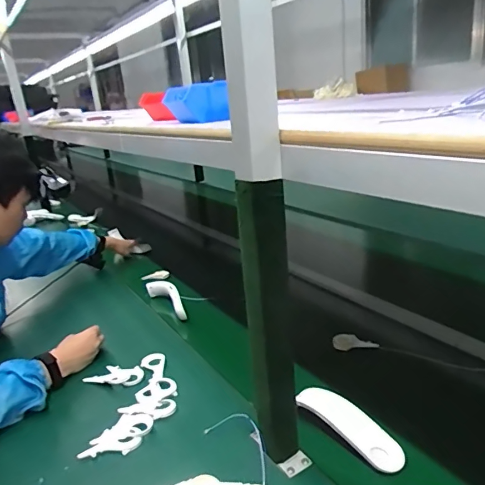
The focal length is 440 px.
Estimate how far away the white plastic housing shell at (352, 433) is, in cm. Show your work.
Edge pixels: (306, 388), (403, 468)
Actual size ≈ 18.7 cm
Apparent size = √((403 − 306)² + (468 − 388)²) = 126 px
Distance = focal length × actual size / apparent size = 440 × 18.7 / 126 = 65.3 cm
